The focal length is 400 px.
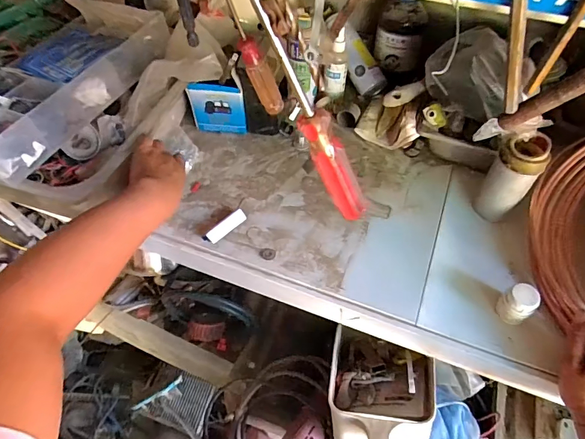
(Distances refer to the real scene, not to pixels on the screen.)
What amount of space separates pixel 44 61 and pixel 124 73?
3.62 inches

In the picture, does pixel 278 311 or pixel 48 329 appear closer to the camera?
pixel 48 329

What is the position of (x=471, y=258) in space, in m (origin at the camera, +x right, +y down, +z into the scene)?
(0.240, 0.052, 0.528)

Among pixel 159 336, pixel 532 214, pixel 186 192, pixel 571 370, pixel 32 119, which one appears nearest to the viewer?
pixel 571 370

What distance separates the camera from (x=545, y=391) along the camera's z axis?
17.13 inches

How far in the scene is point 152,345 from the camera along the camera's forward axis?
770 millimetres

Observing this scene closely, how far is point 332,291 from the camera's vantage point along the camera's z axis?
19.91 inches

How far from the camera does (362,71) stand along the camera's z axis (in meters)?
0.689

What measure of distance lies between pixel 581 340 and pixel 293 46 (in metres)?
0.544

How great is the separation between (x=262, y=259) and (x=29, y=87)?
0.358 m

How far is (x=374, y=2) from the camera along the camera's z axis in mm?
676

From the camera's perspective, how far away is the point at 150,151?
520mm

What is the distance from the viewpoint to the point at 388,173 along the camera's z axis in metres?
0.629

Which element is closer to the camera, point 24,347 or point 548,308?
point 24,347

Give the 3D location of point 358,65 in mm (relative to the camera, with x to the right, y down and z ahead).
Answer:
(115, -265, 685)

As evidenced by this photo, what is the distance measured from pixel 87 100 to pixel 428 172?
48.8cm

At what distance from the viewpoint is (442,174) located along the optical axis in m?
0.610

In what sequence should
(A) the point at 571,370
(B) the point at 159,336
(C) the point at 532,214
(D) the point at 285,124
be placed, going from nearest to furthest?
(A) the point at 571,370
(C) the point at 532,214
(D) the point at 285,124
(B) the point at 159,336

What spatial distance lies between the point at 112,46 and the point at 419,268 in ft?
1.652

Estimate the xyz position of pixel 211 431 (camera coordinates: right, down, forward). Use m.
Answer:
(-0.217, 0.576, 1.095)

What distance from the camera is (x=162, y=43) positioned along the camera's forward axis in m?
0.592

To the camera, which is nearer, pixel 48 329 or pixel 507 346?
pixel 48 329

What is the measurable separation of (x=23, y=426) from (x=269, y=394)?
0.497 metres
